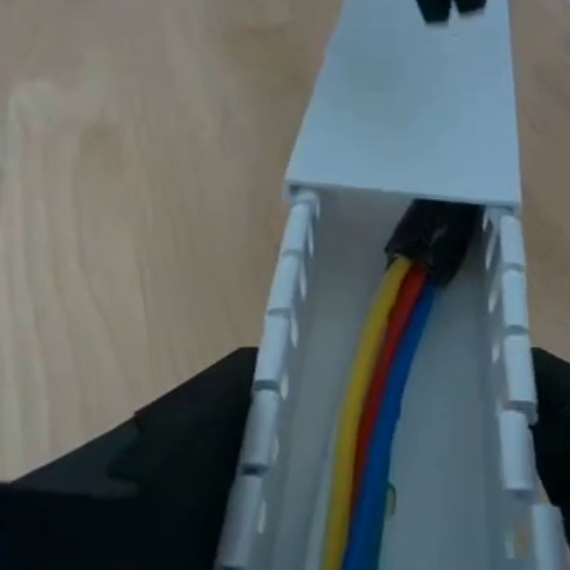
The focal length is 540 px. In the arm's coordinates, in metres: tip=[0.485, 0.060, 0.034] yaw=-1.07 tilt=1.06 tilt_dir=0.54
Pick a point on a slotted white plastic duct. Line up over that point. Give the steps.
Slotted white plastic duct: pixel (406, 135)
Where the gripper would land: (396, 389)
Error right in the image ~ 0.005 m
Error up in the image ~ 0.045 m
Image right, in the arm's axes = (cos(yaw), sin(yaw)) = (cos(-1.07), sin(-1.07)) = (0.480, -0.877)
Image up, in the arm's axes = (-sin(yaw), cos(yaw)) = (0.877, 0.480)
Move = error right * image right + error up * image up = 0.005 * (0.480, -0.877) + 0.045 * (0.877, 0.480) = (0.042, 0.017) m
Goal = tip + move = (0.485, 0.060) + (0.042, 0.017) = (0.527, 0.077) m
Distance to move = sqrt(0.042**2 + 0.017**2) = 0.045 m
Lined up to begin with (within 0.02 m)? 0.045 >= 0.02, so no
